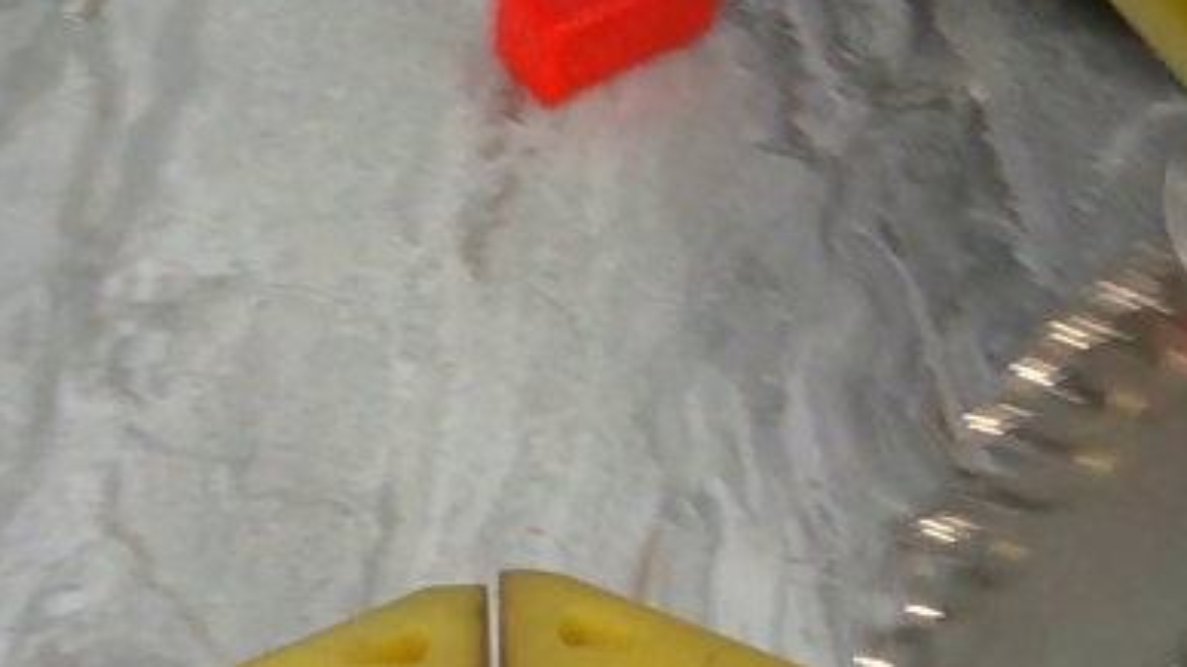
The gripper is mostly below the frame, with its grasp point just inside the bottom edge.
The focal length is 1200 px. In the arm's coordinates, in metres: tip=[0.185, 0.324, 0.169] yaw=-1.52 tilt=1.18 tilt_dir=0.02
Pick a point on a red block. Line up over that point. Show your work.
Red block: pixel (585, 13)
Where the gripper would land: below the picture
Offset right in the picture: about 0.033 m
Offset up in the picture: about 0.209 m
Picture right, in the arm's axes = (cos(yaw), sin(yaw)) = (cos(-1.52), sin(-1.52)) = (0.051, -0.999)
Picture up, in the arm's axes = (-sin(yaw), cos(yaw)) = (0.999, 0.051)
Move = offset right * picture right + offset up * picture up = 0.033 * (0.051, -0.999) + 0.209 * (0.999, 0.051) = (0.210, -0.022) m
Goal = tip + move = (0.185, 0.324) + (0.210, -0.022) = (0.395, 0.302) m
Length of the move = sqrt(0.210^2 + (-0.022)^2) = 0.211 m
Lined up to begin with (within 0.02 m)? 0.211 >= 0.02, so no
